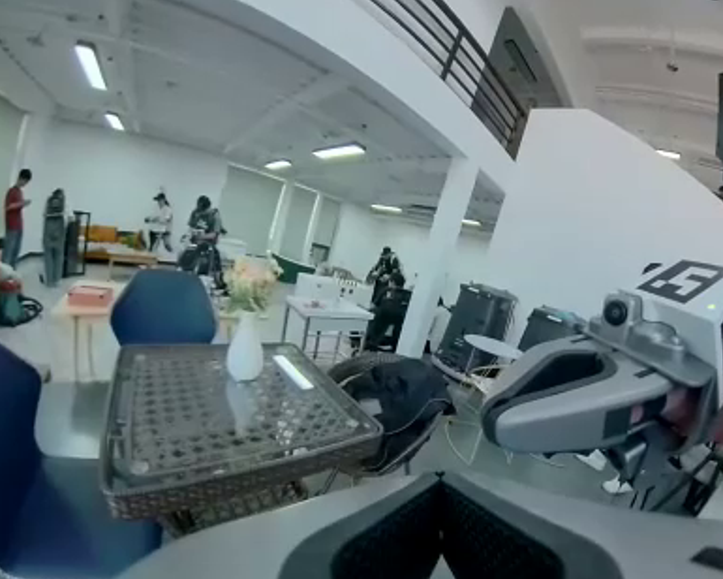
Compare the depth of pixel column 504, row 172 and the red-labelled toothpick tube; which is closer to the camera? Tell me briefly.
There isn't a red-labelled toothpick tube in this view.
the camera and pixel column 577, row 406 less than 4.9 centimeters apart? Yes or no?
no
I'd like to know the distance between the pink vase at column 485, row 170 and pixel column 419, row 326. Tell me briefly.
I'd need a view that shows the pink vase, and this one doesn't.
